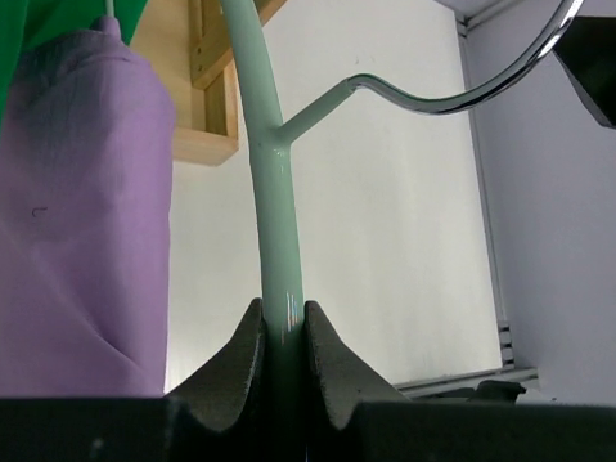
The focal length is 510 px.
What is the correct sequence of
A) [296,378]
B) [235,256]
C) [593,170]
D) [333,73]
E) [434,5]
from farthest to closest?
[434,5] > [593,170] > [333,73] > [235,256] > [296,378]

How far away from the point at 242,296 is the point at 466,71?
72.4cm

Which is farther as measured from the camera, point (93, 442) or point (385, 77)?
point (385, 77)

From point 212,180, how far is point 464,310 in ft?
1.588

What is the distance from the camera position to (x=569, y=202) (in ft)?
3.011

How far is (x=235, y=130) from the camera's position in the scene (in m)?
0.569

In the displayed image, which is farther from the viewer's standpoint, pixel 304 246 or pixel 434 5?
pixel 434 5

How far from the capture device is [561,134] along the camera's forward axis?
0.936m

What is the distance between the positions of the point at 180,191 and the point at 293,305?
18.56 inches

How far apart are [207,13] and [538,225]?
27.55 inches

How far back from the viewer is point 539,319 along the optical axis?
37.18 inches

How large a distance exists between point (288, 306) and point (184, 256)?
1.477 ft

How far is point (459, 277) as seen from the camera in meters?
0.852

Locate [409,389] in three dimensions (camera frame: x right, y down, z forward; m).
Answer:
(0.146, 0.228, 0.721)

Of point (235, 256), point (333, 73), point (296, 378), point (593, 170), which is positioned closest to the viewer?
point (296, 378)

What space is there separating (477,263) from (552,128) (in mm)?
296

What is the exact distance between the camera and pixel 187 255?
21.89 inches

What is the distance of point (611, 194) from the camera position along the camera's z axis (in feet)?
2.828

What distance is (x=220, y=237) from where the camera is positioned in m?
0.587

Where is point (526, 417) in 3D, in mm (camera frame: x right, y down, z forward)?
(15, 13, 34)

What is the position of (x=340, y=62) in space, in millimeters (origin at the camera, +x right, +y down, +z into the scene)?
(49, -257, 787)

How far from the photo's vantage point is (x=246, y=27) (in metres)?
0.153

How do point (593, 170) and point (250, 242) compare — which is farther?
point (593, 170)
